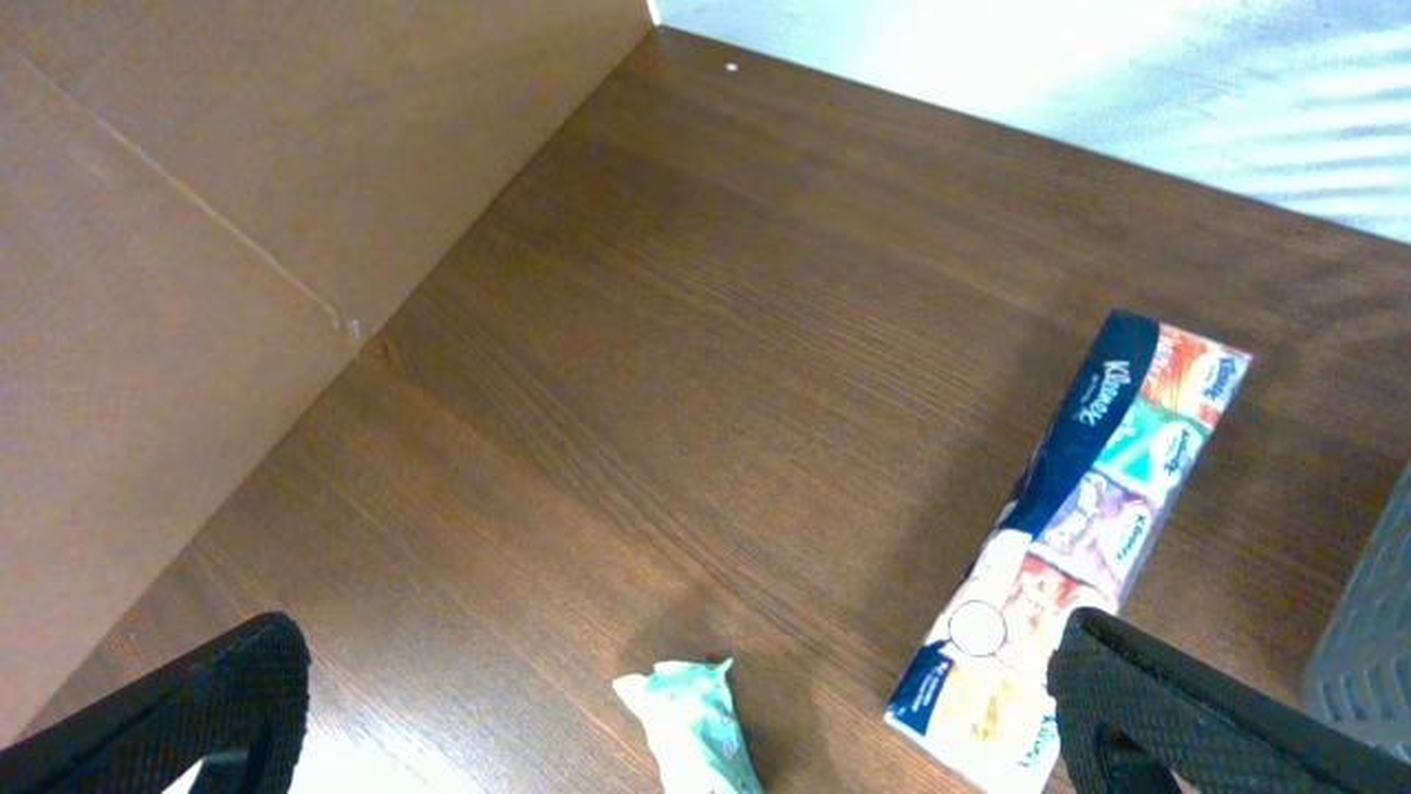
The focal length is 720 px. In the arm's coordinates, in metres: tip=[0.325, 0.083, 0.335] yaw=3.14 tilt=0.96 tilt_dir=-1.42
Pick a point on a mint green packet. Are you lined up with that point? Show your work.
Mint green packet: pixel (677, 698)
Where the gripper would land if lowered straight down: (836, 745)
Error right in the picture ≈ -0.078 m
Error up in the picture ≈ 0.022 m
Picture right, in the arm's axes = (cos(yaw), sin(yaw)) = (cos(3.14), sin(3.14)) = (-1.000, 0.002)
Picture up, in the arm's axes = (-sin(yaw), cos(yaw)) = (-0.002, -1.000)
Move = error right × picture right + error up × picture up = -0.078 × (-1.000, 0.002) + 0.022 × (-0.002, -1.000) = (0.078, -0.022) m
Target = tip + move = (0.325, 0.083) + (0.078, -0.022) = (0.403, 0.061) m
Distance to move = √(0.078² + (-0.022)²) = 0.081 m
Lined up (within 0.02 m)? 0.081 ≥ 0.02, so no
